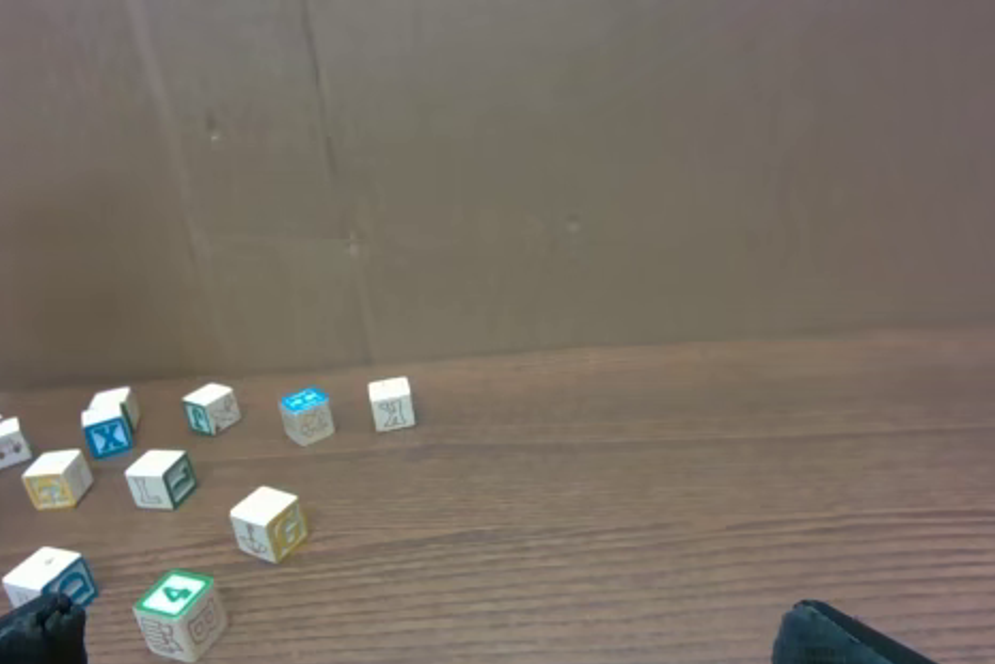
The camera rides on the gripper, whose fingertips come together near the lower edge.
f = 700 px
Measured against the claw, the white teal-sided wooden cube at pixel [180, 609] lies left.
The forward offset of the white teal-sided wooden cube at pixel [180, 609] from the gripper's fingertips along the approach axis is 7.3in.
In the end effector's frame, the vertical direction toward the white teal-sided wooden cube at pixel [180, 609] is down.
